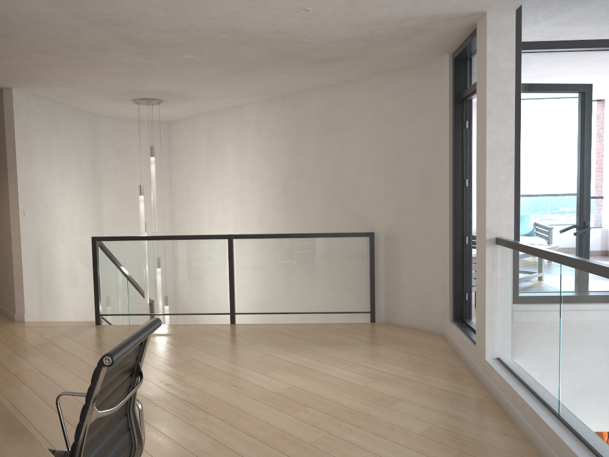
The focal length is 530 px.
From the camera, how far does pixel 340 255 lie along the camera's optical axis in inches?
229

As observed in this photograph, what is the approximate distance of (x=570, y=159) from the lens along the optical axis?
3930 millimetres

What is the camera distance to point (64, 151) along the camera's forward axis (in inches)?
283

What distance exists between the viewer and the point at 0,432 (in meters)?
1.58

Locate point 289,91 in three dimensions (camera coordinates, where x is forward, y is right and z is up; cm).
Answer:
(652, -19, 169)

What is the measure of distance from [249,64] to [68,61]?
5.48 ft

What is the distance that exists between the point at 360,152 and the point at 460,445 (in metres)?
3.62

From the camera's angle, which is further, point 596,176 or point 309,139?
point 309,139

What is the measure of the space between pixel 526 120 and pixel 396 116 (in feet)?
5.90

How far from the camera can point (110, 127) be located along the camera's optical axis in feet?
27.5

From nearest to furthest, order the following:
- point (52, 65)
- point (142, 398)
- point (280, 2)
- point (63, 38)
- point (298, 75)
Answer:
point (280, 2) → point (142, 398) → point (63, 38) → point (52, 65) → point (298, 75)

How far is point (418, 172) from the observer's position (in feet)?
17.7

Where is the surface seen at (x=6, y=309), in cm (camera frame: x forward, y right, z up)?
(645, -365, -99)

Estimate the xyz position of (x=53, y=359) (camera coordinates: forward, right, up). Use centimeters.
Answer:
(472, -224, -117)

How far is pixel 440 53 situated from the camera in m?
4.86

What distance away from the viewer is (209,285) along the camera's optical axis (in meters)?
5.90

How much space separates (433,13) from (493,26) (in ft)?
1.41

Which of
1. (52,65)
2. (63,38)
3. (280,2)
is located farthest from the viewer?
(52,65)

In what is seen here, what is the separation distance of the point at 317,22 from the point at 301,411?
276cm

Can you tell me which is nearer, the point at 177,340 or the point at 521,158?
the point at 521,158

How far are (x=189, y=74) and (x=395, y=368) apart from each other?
3.57m

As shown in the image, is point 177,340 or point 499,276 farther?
point 177,340

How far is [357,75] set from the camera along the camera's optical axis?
569cm
